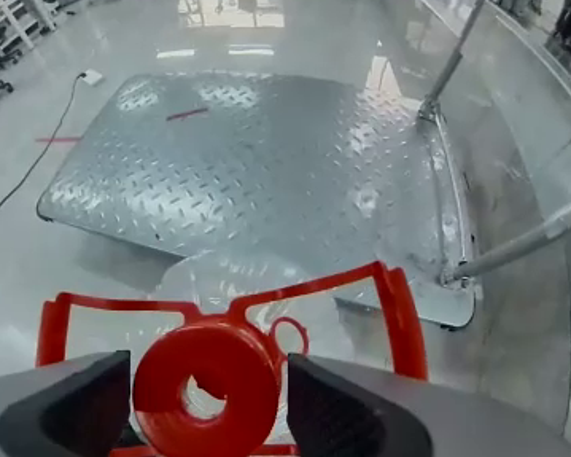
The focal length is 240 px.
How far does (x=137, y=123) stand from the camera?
59.3 cm

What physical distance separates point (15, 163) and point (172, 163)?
1.136 meters

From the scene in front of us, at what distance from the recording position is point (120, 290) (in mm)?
558

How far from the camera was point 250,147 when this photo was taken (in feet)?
1.869

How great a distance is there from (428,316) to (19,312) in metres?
1.143

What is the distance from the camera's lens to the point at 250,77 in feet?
2.340

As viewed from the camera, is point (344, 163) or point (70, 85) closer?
point (344, 163)

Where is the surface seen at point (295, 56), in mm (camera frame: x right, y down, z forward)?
(94, -889, 1150)

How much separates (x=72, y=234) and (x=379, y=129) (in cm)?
101.0

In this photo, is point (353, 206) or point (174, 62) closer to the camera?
point (353, 206)

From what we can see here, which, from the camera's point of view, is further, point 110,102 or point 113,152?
point 110,102

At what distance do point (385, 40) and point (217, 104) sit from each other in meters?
1.375

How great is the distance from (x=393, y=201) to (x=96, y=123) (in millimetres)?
884

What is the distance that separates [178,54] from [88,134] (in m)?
0.923

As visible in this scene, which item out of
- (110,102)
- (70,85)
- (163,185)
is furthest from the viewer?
(70,85)

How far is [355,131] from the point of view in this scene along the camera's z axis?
0.627 meters

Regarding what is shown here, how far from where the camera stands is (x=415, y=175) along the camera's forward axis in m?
0.582

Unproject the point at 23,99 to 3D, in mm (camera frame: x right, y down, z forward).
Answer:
(-1872, -1050, 1003)

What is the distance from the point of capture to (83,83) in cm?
103.5

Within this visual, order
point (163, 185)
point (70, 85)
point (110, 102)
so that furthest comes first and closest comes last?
point (70, 85)
point (110, 102)
point (163, 185)

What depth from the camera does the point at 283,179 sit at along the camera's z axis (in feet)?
1.755

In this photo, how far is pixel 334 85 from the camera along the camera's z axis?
2.364 feet

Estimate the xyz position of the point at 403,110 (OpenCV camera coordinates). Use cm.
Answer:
(36.4, -34.4, 69.8)
